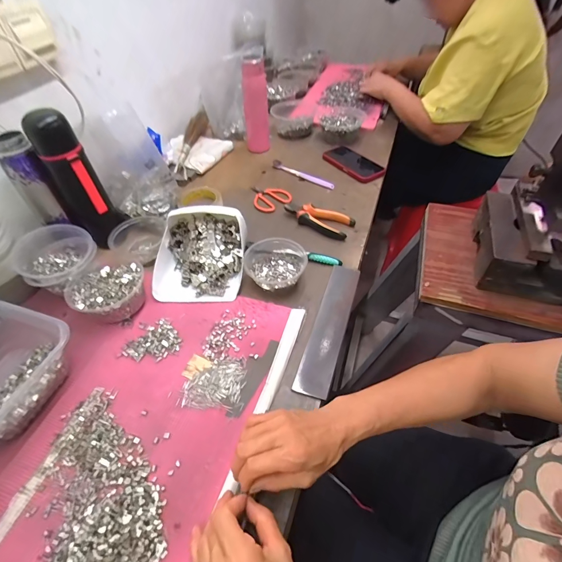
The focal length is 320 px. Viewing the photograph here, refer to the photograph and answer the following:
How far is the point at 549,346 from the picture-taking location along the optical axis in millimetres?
343

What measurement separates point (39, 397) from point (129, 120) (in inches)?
18.76

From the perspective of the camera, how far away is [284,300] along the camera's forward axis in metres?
0.54

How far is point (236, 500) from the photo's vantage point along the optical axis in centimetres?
31.5

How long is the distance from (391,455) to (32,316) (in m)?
0.59

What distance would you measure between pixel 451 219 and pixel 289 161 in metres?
0.41

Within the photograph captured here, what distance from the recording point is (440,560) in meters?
0.38

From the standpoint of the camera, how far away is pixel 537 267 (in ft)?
1.75

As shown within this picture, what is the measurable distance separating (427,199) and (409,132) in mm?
264

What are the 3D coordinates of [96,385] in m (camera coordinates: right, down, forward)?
(-0.261, 0.148, 0.453)

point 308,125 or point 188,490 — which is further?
point 308,125

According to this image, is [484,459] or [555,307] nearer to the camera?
[484,459]

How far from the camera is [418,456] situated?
1.760 ft

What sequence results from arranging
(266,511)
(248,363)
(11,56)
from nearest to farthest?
(266,511) → (248,363) → (11,56)

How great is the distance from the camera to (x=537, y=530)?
0.815ft

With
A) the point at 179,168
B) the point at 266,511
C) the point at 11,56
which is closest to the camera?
the point at 266,511

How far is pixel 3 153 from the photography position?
514 mm

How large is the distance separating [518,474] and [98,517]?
1.370 ft

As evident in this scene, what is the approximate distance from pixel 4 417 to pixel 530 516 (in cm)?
56.7

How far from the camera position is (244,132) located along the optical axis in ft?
3.07

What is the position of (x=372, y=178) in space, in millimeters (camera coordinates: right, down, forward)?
(221, -248, 778)

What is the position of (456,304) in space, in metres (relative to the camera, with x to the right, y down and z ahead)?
(0.317, 0.042, 0.582)

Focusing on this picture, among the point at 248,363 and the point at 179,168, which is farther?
the point at 179,168
